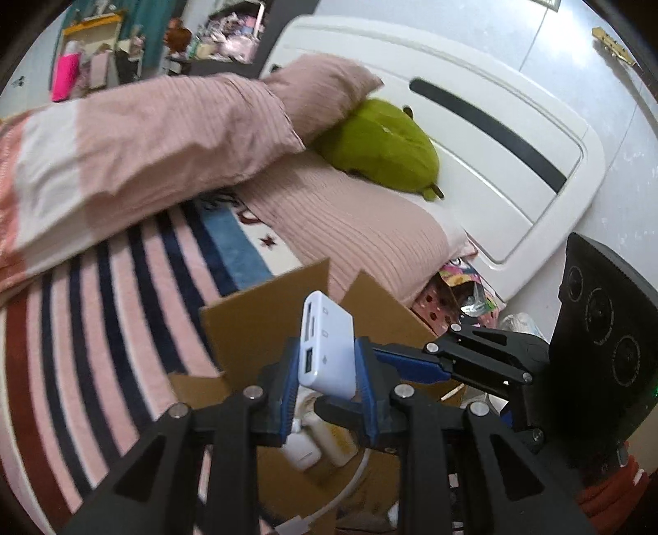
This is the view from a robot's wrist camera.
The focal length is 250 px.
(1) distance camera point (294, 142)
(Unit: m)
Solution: Approx. 0.409 m
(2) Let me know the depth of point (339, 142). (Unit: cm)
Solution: Approx. 56.2 cm
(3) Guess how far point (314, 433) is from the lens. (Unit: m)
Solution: Approx. 0.242 m
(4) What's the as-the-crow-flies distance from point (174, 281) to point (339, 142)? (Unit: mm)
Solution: Approx. 484 mm
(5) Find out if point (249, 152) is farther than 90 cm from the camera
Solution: No
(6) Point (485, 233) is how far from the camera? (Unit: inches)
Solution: Approx. 22.5 in
